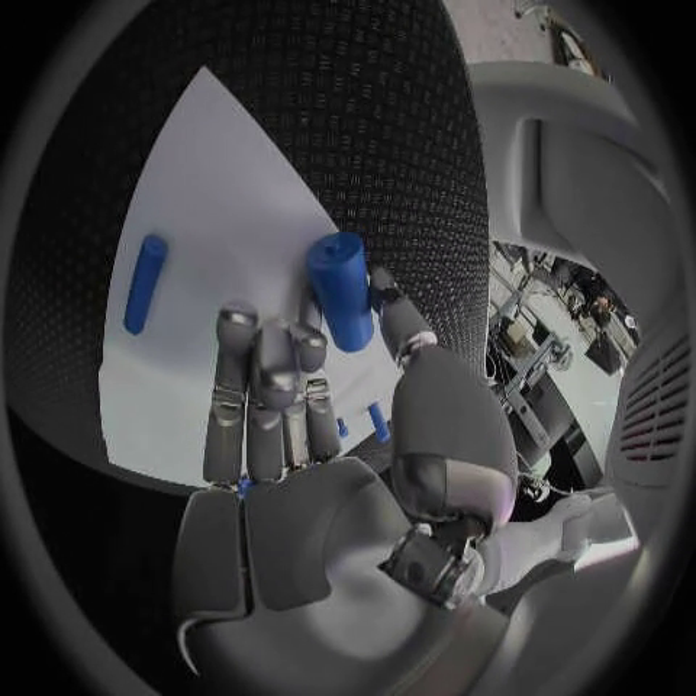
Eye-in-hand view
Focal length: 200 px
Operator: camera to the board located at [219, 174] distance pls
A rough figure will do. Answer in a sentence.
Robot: The board located at [219, 174] lies at roughly 3 inches from the camera.
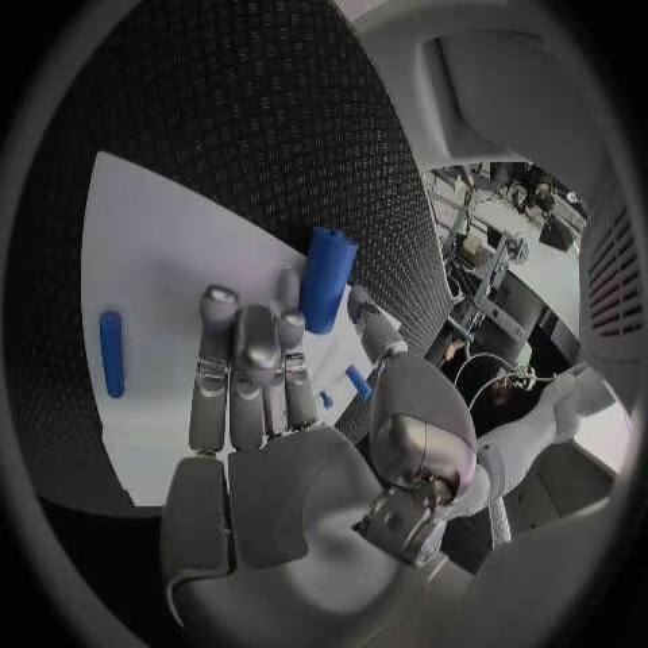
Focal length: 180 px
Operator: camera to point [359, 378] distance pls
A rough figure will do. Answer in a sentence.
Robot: Point [359, 378] lies at roughly 9 inches from the camera.
